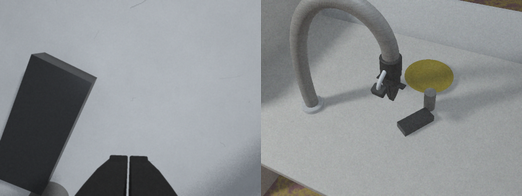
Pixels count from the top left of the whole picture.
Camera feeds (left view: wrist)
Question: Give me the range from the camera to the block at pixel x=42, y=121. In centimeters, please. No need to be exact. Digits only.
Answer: 19

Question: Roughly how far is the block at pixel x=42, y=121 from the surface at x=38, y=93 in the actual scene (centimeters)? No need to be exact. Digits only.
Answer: 3

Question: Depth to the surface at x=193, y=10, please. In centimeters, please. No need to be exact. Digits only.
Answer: 19

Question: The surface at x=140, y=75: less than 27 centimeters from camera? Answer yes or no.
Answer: yes

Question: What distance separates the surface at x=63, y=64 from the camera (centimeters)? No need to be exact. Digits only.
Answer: 19

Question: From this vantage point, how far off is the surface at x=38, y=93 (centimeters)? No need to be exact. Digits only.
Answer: 18

